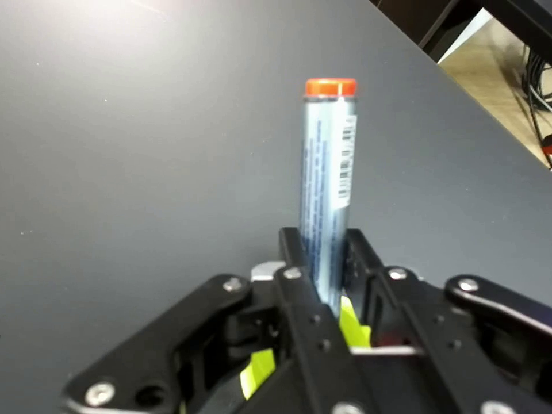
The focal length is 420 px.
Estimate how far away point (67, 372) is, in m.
0.334
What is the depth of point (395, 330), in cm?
11.1
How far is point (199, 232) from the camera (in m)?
0.348
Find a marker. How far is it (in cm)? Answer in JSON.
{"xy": [330, 125], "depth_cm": 14.5}
